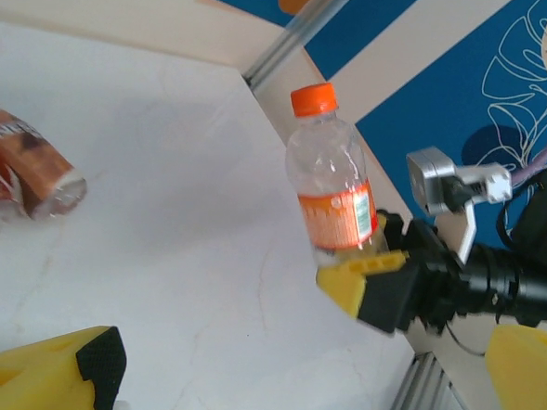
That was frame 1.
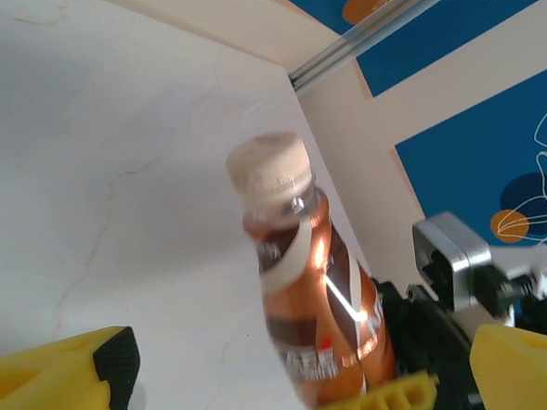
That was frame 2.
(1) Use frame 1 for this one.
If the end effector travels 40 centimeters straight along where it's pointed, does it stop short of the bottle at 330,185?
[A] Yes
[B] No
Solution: [B] No
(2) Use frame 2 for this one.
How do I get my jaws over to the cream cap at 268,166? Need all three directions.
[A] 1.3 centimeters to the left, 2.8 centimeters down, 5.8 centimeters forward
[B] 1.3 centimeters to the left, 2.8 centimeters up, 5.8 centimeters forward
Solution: [B] 1.3 centimeters to the left, 2.8 centimeters up, 5.8 centimeters forward
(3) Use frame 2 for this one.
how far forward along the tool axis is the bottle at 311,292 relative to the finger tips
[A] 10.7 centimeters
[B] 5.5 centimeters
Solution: [B] 5.5 centimeters
